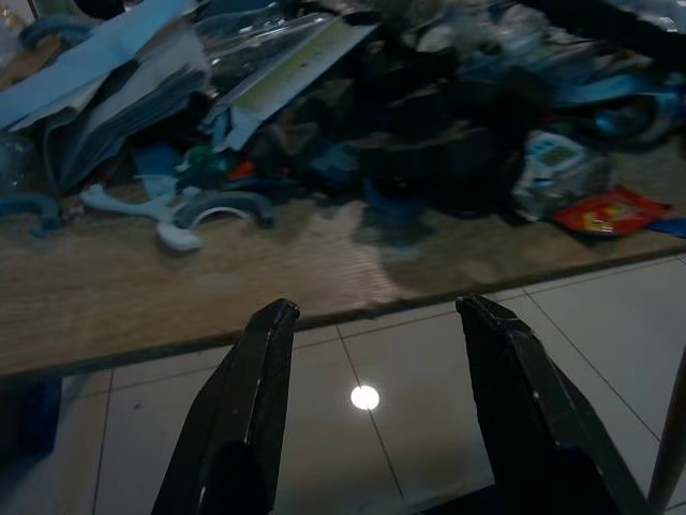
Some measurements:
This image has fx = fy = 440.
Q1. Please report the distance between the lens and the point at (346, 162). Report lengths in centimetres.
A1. 27.3

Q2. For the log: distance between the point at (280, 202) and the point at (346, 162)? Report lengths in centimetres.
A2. 4.8

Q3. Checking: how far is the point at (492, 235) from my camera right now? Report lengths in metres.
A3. 0.248

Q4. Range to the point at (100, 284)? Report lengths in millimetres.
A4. 217

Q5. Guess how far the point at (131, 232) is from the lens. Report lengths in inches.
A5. 9.8

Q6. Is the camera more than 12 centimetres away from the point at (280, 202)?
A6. yes

